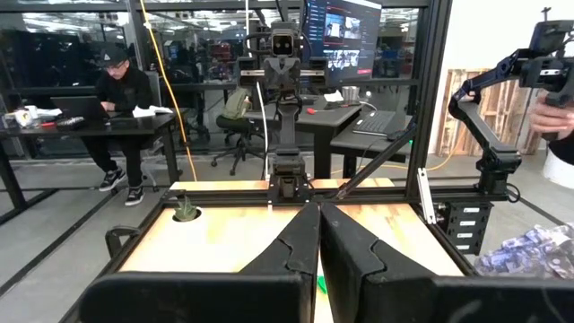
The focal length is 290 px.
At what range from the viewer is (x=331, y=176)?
4.210 feet

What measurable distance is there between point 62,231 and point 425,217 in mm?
2475

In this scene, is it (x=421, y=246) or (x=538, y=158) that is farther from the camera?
(x=538, y=158)

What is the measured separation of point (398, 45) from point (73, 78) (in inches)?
147.65

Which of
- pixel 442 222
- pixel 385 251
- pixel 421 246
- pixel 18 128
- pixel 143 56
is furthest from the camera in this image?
pixel 143 56

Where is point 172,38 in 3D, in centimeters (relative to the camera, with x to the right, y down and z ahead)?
(-132.9, -143.5, 327.6)

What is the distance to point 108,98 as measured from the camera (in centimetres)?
240.8

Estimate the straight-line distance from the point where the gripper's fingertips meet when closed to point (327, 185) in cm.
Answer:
83.7

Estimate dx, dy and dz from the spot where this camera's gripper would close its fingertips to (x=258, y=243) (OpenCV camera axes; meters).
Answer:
(-0.084, 0.169, 0.581)

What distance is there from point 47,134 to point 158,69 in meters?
1.602

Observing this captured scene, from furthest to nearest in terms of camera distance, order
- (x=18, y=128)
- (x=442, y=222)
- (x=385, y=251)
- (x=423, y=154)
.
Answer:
(x=18, y=128), (x=442, y=222), (x=423, y=154), (x=385, y=251)

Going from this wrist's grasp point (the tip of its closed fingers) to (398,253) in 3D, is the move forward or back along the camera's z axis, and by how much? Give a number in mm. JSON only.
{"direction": "back", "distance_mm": 42}

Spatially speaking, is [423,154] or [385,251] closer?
[385,251]

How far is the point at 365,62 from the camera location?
1.441 m

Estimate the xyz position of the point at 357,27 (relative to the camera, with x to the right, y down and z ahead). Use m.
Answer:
(0.304, -0.616, 1.297)

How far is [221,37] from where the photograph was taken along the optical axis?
10.803 ft

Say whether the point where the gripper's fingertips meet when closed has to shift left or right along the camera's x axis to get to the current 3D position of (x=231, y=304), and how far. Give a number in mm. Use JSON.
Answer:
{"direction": "left", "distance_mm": 17}

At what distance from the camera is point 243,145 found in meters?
3.266

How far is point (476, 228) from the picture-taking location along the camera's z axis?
868mm

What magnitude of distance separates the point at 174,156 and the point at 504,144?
2.267 meters

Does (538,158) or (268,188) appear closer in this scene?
(268,188)

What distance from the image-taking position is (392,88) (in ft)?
11.319

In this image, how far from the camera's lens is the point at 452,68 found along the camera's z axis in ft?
9.991

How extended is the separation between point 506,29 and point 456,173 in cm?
153.3

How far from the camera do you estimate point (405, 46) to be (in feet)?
11.088

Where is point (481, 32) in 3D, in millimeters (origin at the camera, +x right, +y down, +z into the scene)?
(1945, -1338, 2916)

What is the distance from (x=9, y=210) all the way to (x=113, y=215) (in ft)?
2.924
